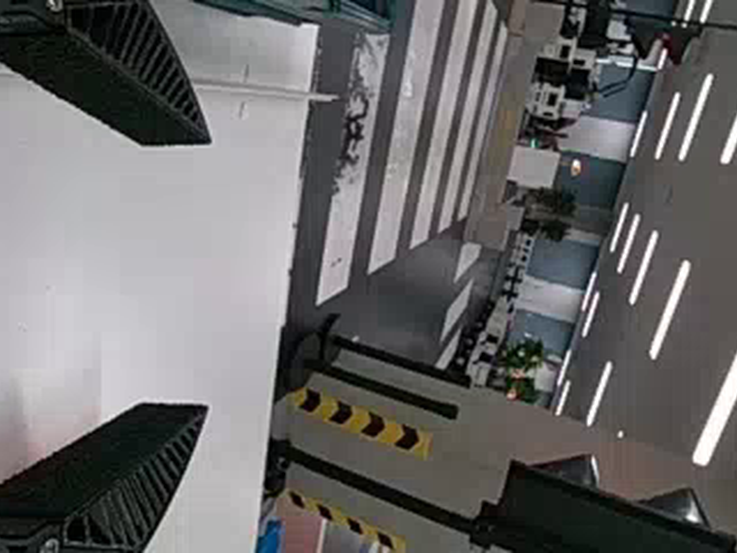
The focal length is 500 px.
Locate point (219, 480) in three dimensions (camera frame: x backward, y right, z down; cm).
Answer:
(-70.3, -20.6, 28.4)

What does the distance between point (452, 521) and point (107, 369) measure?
150.6cm

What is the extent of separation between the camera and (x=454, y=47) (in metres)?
3.852

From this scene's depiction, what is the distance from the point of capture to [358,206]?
2.939 metres

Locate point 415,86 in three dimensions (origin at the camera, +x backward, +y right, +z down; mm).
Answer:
(-3289, 315, -1262)

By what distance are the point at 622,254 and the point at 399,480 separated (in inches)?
379.82

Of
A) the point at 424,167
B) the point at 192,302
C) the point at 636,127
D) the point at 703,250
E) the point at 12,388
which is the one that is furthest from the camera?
the point at 636,127

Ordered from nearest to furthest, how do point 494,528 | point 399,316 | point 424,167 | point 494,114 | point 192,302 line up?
point 192,302 → point 494,528 → point 424,167 → point 399,316 → point 494,114

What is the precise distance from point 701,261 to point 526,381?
5.439 metres

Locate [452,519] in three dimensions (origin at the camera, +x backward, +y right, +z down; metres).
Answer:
(-1.671, 0.284, 0.820)

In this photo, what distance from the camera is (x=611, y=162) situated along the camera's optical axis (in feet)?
44.298

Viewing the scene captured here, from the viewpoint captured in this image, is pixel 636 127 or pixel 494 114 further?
pixel 636 127

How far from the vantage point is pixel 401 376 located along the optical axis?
10.789ft

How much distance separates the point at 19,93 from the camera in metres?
0.324

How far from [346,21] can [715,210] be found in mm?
6172

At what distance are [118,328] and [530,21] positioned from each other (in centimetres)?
658.1

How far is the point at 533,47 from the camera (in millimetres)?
6849

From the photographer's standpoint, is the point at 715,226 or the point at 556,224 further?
the point at 556,224

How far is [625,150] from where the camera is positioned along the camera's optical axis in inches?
524.71

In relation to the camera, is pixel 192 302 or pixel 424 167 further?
pixel 424 167

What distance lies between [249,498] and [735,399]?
4.033 metres

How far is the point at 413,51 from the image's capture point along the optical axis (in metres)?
3.082

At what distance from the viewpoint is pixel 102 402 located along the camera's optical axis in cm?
46.1
